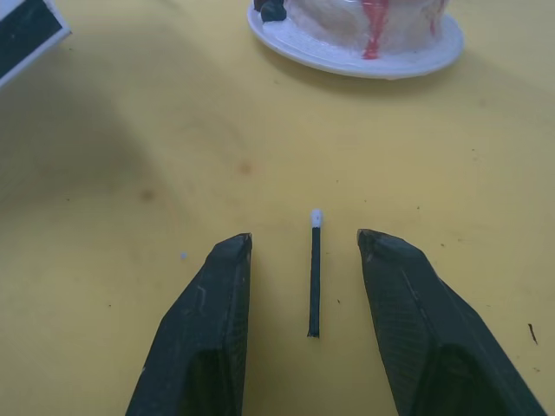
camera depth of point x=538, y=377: 8.8 centimeters
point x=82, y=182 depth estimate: 11.9 centimeters
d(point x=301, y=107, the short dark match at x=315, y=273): 8.8 centimeters
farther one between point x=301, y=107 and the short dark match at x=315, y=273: point x=301, y=107
